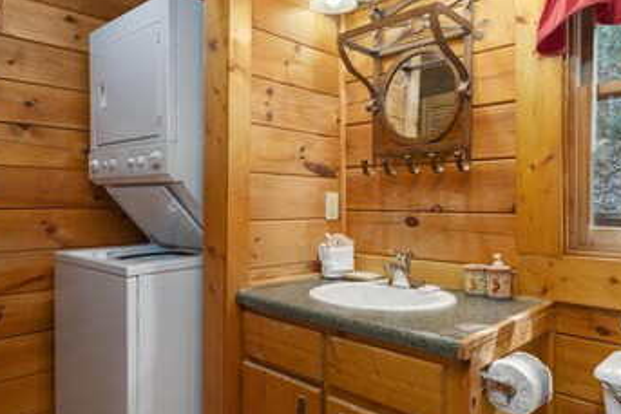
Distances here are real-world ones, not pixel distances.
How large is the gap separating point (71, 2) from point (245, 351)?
5.91 ft

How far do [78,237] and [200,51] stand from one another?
1096 millimetres

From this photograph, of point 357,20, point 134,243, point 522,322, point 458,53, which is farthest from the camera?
point 134,243

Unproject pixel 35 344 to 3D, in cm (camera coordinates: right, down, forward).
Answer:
(-120, 60, 230)

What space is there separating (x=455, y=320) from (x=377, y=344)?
214 millimetres

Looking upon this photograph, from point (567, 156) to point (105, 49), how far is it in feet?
6.17

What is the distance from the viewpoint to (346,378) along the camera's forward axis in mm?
1367

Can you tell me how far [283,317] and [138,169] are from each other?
0.85 meters

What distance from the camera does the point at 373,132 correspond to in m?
1.93

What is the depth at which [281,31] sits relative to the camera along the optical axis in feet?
6.18

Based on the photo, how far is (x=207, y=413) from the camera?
183cm

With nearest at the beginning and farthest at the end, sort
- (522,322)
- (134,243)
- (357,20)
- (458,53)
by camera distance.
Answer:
(522,322)
(458,53)
(357,20)
(134,243)

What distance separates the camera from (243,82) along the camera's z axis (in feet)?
5.71

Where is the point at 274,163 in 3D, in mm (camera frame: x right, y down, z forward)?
(-126, -165, 1858)

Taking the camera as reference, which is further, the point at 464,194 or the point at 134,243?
the point at 134,243

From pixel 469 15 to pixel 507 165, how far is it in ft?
1.78

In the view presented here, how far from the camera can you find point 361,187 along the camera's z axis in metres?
2.02

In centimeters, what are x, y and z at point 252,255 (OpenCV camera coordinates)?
(-20, 17, 180)

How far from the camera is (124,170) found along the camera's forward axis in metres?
2.04

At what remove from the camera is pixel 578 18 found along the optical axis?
4.75 feet

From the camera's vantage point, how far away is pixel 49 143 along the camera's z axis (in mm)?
2319

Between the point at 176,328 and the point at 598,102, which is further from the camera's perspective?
the point at 176,328

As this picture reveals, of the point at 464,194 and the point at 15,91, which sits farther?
the point at 15,91
